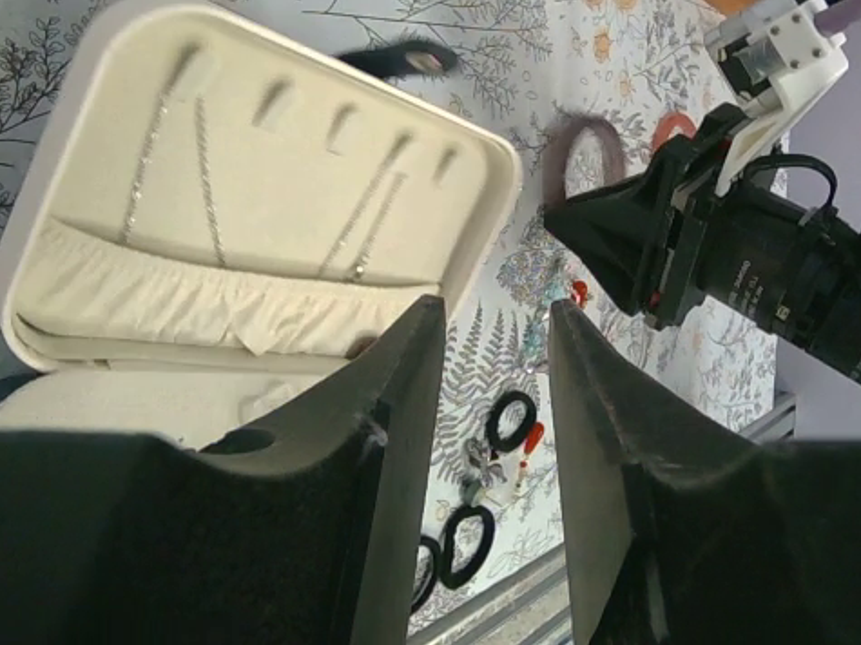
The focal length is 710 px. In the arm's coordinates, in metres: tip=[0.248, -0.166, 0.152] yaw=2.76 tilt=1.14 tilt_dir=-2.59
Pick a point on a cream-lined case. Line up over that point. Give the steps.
Cream-lined case: pixel (240, 203)
Spot straight below the gripper: (187, 267)
Gap right in the picture ≈ 0.016 m
Gap up in the picture ≈ 0.020 m
Picture right, in the arm's axes = (cos(yaw), sin(yaw)) = (cos(2.76), sin(2.76)) = (-0.928, 0.372)
Picture up, in the arm's axes = (-sin(yaw), cos(yaw)) = (-0.372, -0.928)
Move = gap right * picture right + gap up * picture up = 0.016 * (-0.928, 0.372) + 0.020 * (-0.372, -0.928) = (-0.022, -0.013) m
New position = tip + move = (0.248, -0.166) + (-0.022, -0.013) = (0.226, -0.179) m
Distance to move = sqrt((-0.022)^2 + (-0.013)^2) = 0.026 m
Already lined up (within 0.02 m)? 0.026 >= 0.02, so no
